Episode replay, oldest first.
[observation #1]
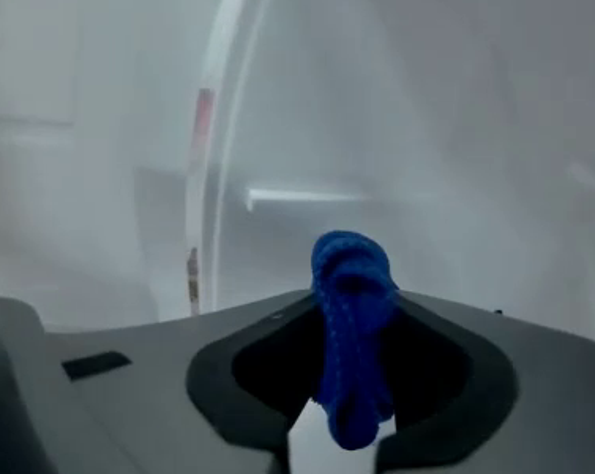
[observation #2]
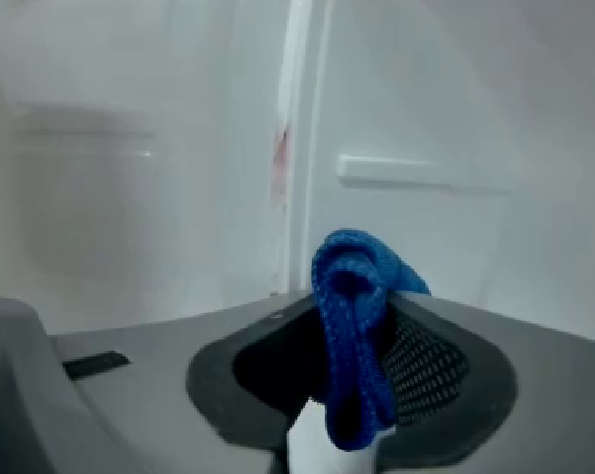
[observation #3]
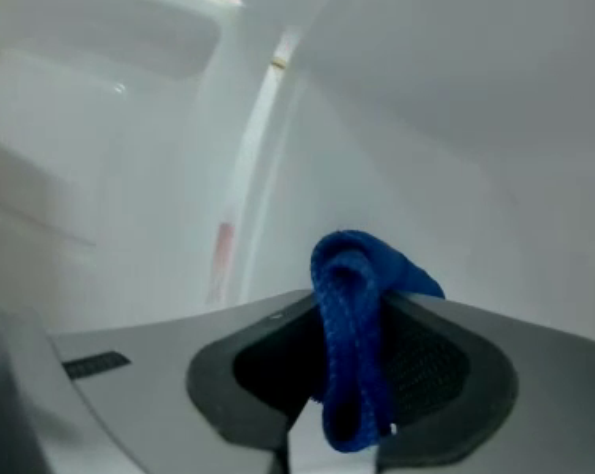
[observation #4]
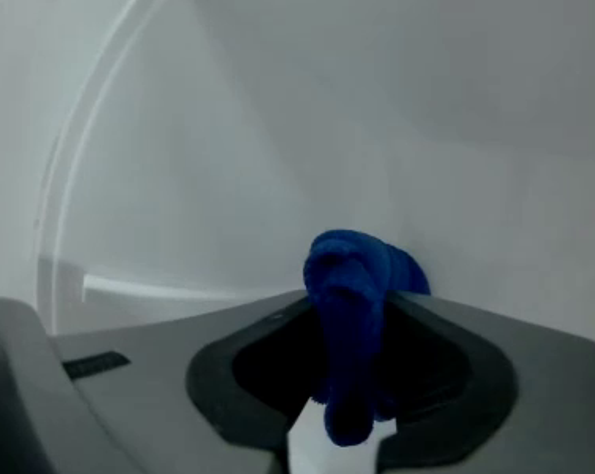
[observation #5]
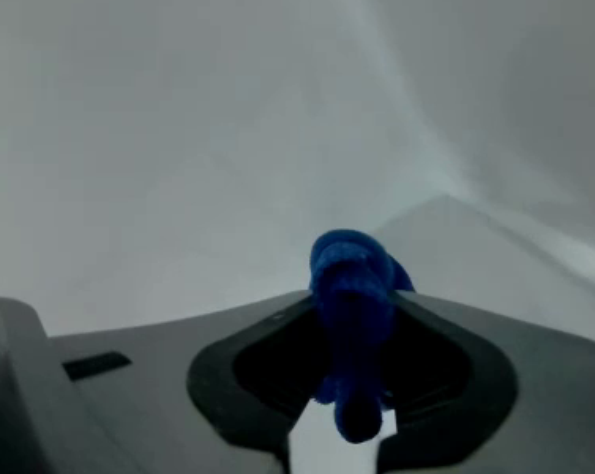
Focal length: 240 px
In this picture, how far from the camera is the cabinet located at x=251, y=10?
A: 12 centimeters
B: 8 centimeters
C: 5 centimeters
A
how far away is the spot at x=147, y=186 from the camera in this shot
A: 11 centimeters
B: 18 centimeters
B
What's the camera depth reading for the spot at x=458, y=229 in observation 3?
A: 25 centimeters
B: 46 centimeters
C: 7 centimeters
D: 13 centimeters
D
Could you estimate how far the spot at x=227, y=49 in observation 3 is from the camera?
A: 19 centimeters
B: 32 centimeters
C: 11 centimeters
C
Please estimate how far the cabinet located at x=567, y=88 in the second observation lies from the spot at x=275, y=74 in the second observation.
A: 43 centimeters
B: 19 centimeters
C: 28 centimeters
B
